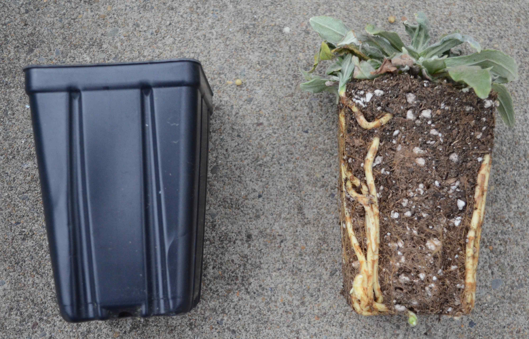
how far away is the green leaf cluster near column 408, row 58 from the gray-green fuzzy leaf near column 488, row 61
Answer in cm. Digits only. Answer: 4.3
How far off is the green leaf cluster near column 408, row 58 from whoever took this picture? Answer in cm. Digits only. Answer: 19.8
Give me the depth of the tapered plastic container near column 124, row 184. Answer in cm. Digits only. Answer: 20.8
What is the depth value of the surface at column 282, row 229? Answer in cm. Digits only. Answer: 25.8
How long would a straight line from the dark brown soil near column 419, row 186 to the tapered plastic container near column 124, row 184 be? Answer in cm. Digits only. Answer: 14.5
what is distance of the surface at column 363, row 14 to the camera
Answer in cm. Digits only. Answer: 27.1
